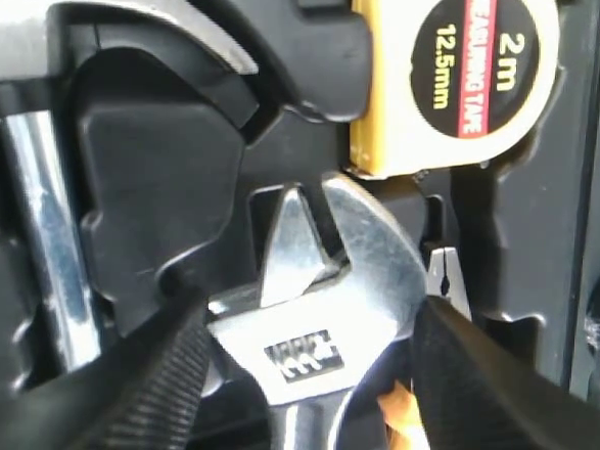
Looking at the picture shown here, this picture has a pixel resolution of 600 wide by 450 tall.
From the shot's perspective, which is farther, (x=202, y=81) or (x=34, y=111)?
(x=202, y=81)

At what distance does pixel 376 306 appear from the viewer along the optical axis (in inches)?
4.45

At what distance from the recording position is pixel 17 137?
10.9cm

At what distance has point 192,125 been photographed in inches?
4.77

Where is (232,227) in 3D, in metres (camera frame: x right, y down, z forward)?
(-0.018, 0.001, 0.136)

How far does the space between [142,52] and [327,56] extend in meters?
0.05

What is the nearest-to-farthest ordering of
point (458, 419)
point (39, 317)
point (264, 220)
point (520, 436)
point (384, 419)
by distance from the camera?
point (520, 436), point (458, 419), point (39, 317), point (264, 220), point (384, 419)

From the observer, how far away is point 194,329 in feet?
0.34

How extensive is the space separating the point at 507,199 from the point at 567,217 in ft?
0.09

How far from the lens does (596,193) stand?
17.2 cm

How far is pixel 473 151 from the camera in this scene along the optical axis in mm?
144

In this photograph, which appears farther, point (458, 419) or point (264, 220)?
point (264, 220)

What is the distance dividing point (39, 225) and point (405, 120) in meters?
0.09

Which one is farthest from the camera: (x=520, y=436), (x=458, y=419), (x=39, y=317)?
(x=39, y=317)

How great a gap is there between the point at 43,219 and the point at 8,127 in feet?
0.07

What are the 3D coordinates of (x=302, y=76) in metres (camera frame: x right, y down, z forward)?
(0.001, -0.037, 0.124)

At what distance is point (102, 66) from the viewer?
12.1cm

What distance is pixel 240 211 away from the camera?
0.14m

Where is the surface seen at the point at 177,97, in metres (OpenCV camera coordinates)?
(-0.029, -0.030, 0.120)

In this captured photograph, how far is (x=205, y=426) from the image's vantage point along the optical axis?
161mm

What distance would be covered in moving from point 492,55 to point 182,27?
0.08m

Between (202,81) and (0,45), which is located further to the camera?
(202,81)

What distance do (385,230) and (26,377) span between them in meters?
0.09
